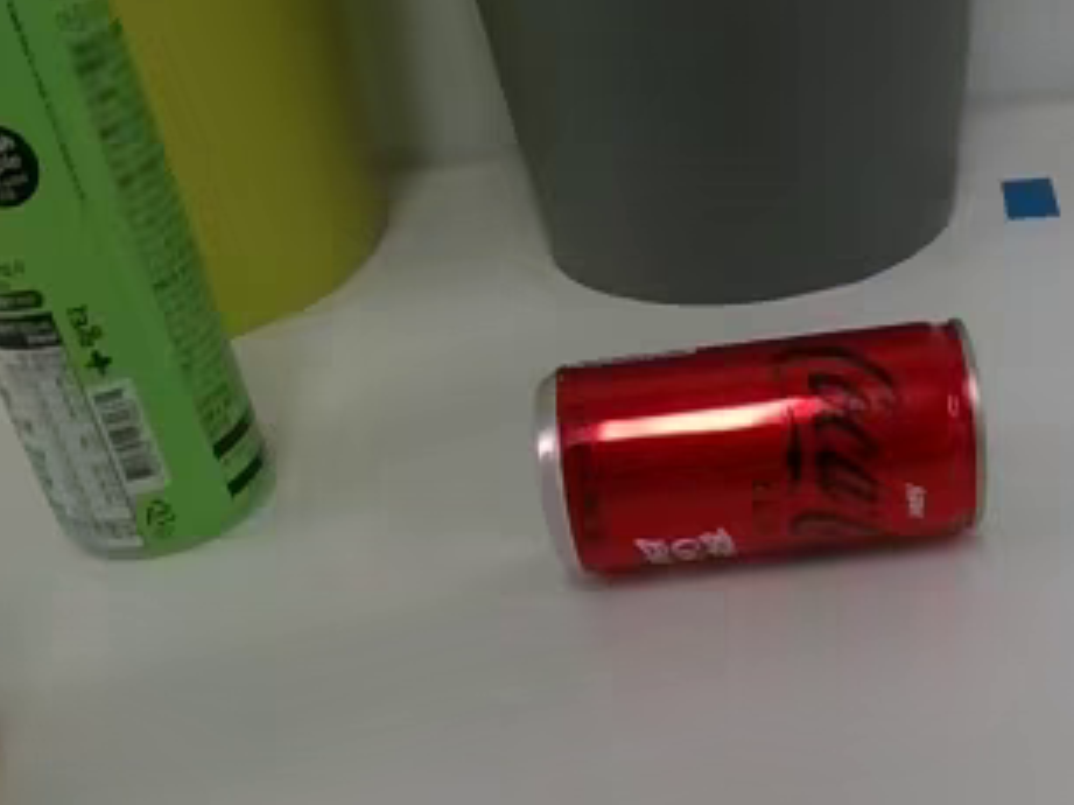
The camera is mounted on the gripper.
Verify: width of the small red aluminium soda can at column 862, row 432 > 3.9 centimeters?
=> yep
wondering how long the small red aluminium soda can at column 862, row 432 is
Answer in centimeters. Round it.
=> My estimate is 10 centimeters.
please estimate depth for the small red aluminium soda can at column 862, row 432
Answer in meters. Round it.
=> Depth: 0.32 meters.
